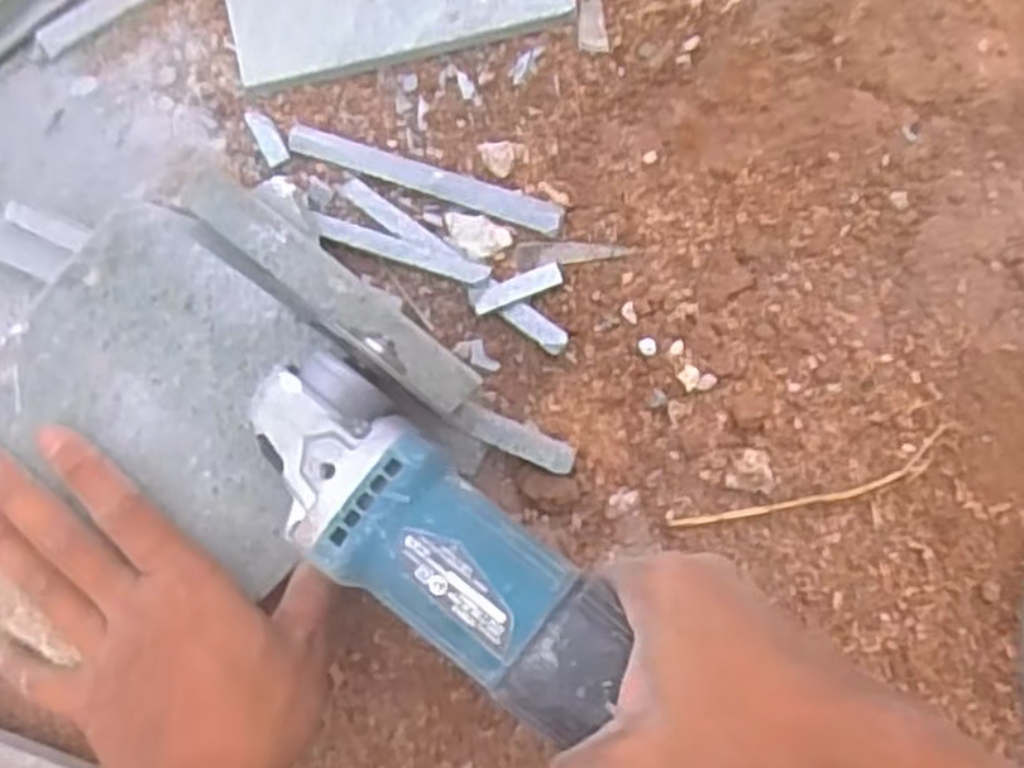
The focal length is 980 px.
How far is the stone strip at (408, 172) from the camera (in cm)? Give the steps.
Endpoints: (288, 133), (562, 222)
Real size ~ 14.8 cm
Apparent size = sqrt((562 - 288)**2 + (222 - 133)**2) = 288 px
Distance = focal length * real size / apparent size = 980 * 14.8 / 288 = 50.4 cm
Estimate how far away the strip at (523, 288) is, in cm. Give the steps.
Endpoints: (473, 305), (561, 272)
Real size ~ 4.7 cm
Apparent size = sqrt((561 - 473)**2 + (305 - 272)**2) = 94 px
Distance = focal length * real size / apparent size = 980 * 4.7 / 94 = 49.0 cm
